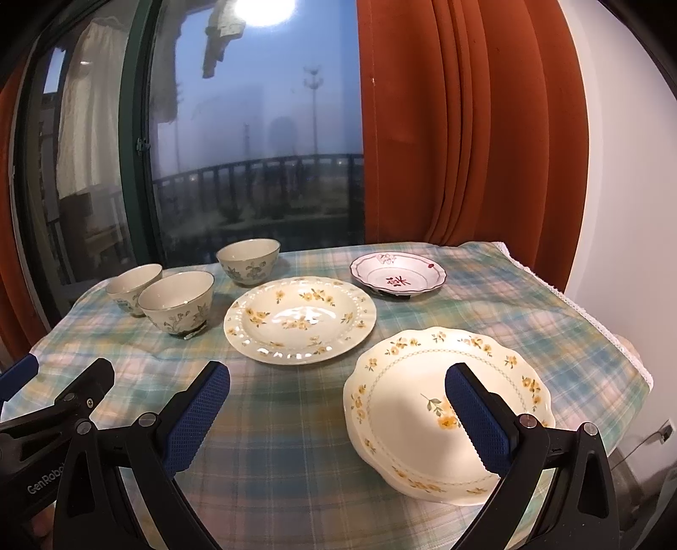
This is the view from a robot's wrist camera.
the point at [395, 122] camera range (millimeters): 504
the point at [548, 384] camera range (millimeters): 231
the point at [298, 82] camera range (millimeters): 564
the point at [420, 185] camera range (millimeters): 567
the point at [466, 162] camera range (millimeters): 489
